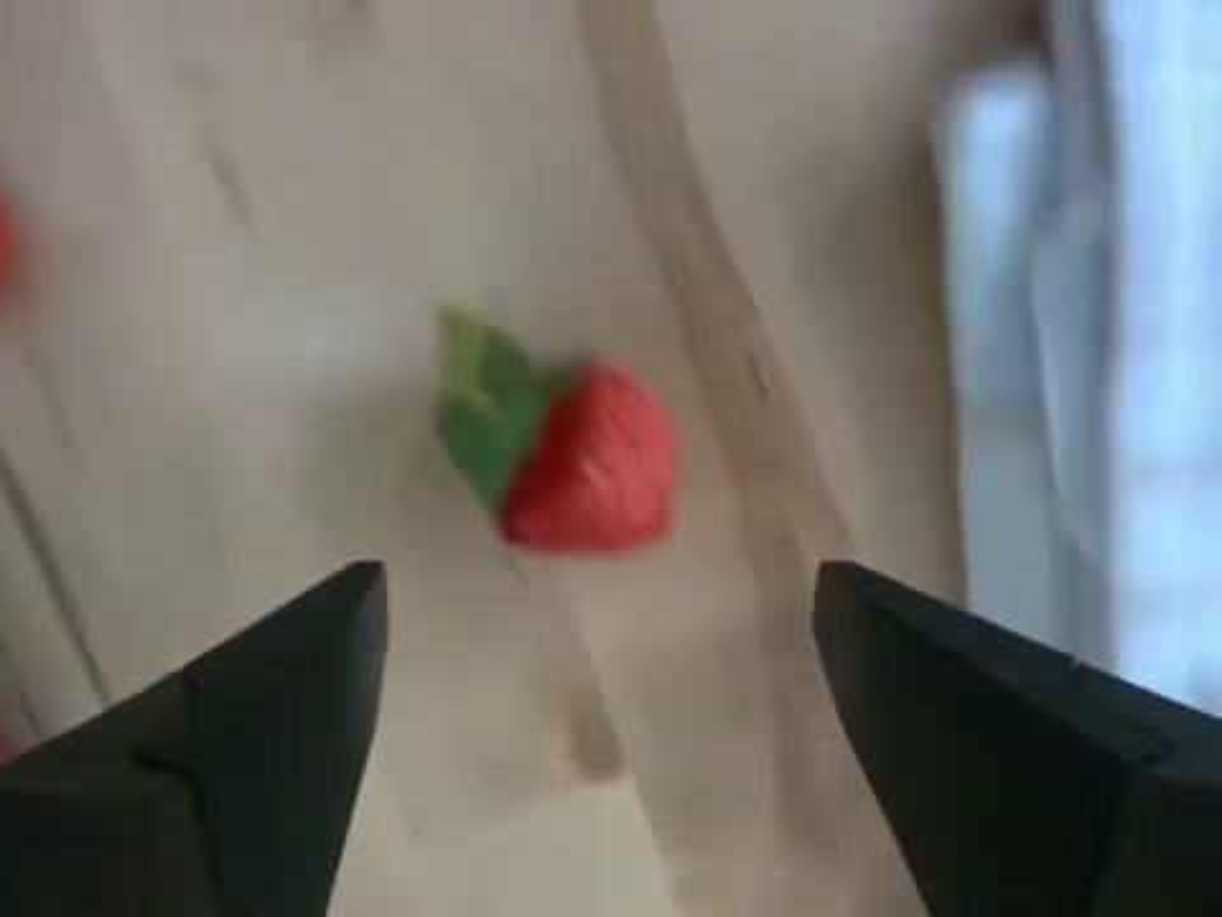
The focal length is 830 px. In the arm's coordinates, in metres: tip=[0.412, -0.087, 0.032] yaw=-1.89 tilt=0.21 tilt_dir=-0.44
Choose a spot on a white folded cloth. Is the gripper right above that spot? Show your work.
White folded cloth: pixel (1187, 332)
Where the gripper would land: (610, 556)
Offset right in the picture ~ 0.086 m
Offset up in the picture ~ 0.035 m
Picture right, in the arm's axes = (cos(yaw), sin(yaw)) = (cos(-1.89), sin(-1.89)) = (-0.314, -0.949)
Picture up, in the arm's axes = (-sin(yaw), cos(yaw)) = (0.949, -0.314)
Move = offset right * picture right + offset up * picture up = 0.086 * (-0.314, -0.949) + 0.035 * (0.949, -0.314) = (0.006, -0.093) m
Target = tip + move = (0.412, -0.087) + (0.006, -0.093) = (0.418, -0.180) m
Length of the move = sqrt(0.006**2 + (-0.093)**2) = 0.093 m
Lined up (within 0.02 m)? 0.093 >= 0.02, so no
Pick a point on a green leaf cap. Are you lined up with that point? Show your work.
Green leaf cap: pixel (492, 429)
Where the gripper would land: (610, 556)
Offset right in the picture ~ -0.019 m
Offset up in the picture ~ 0.018 m
Picture right, in the arm's axes = (cos(yaw), sin(yaw)) = (cos(-1.89), sin(-1.89)) = (-0.314, -0.949)
Picture up, in the arm's axes = (-sin(yaw), cos(yaw)) = (0.949, -0.314)
Move = offset right * picture right + offset up * picture up = -0.019 * (-0.314, -0.949) + 0.018 * (0.949, -0.314) = (0.023, 0.012) m
Target = tip + move = (0.412, -0.087) + (0.023, 0.012) = (0.435, -0.075) m
Length of the move = sqrt(0.023**2 + 0.012**2) = 0.026 m
Lined up (within 0.02 m)? 0.026 >= 0.02, so no
